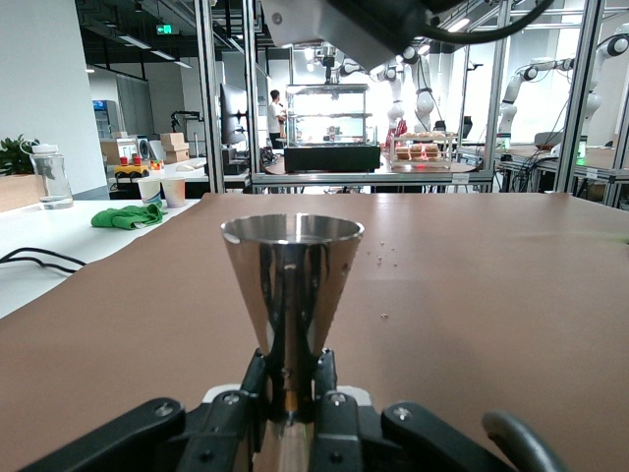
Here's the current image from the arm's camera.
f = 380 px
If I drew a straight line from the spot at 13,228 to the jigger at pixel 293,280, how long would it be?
44.8 inches
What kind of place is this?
It looks like a robotics lab or workshop with several robot arms.
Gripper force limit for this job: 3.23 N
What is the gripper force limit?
The gripper force limit is 3.23 N.
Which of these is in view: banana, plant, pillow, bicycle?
Plant
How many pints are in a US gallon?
8 pints
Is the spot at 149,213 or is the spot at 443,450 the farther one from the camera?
the spot at 149,213
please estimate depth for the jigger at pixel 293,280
4.4 inches
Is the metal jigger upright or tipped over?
Upright in the gripper
